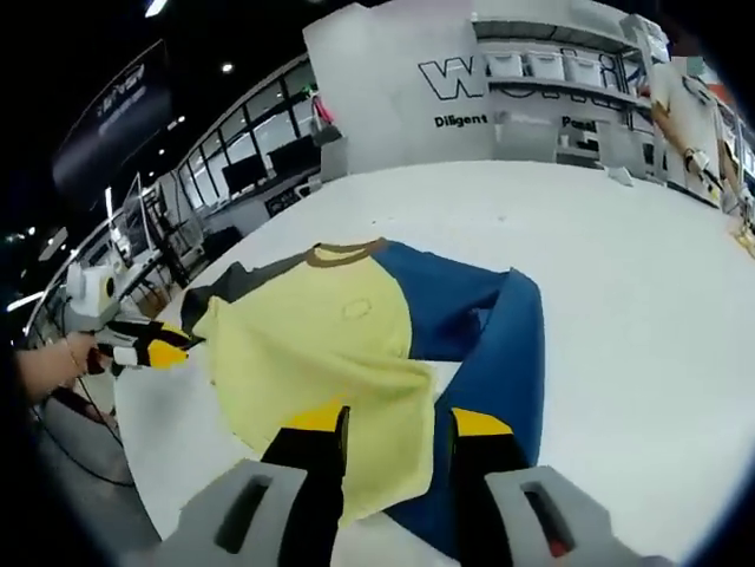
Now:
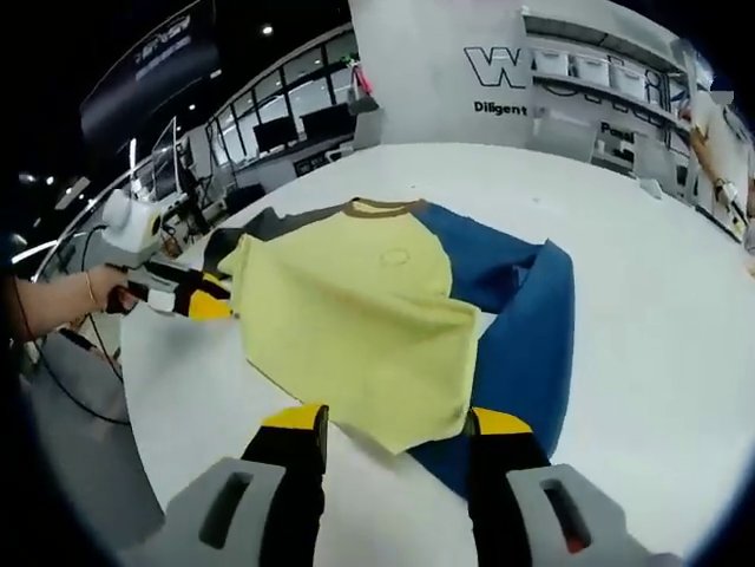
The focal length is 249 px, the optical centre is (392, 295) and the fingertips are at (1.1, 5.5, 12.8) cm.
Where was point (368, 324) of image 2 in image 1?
[333, 388]
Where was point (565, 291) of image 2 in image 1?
[533, 322]
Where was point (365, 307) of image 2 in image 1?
[328, 372]
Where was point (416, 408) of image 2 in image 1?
[386, 473]
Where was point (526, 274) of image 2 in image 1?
[488, 316]
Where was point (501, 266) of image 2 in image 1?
[462, 309]
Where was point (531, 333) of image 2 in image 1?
[497, 377]
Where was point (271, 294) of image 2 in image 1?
[243, 362]
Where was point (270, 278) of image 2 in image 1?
[240, 342]
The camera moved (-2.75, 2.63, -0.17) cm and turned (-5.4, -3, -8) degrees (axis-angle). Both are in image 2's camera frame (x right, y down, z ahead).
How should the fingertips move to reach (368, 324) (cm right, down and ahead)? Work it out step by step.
Match in image 1: (333, 388)
Lens distortion: too large to triangulate
Depth ~ 19.1 cm
Right of the camera = (x - centre x) * depth / focal length = (368 - 392) * 19.1 / 249 = -1.8 cm
Down from the camera = (y - centre y) * depth / focal length = (324 - 295) * 19.1 / 249 = 2.2 cm
Offset = (right, down, depth) - fingertips = (-1.8, 2.2, 19.1) - (1.1, 5.5, 12.8) = (-2.9, -3.3, 6.3) cm
Between the fingers? no
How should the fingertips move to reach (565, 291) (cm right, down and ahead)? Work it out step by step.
Match in image 1: (533, 322)
Lens distortion: too large to triangulate
Depth ~ 17.3 cm
Right of the camera ~ 14.6 cm
Down from the camera ~ -0.3 cm
Offset = (right, down, depth) - fingertips = (14.6, -0.3, 17.3) - (1.1, 5.5, 12.8) = (13.5, -5.8, 4.5) cm
Between the fingers? no
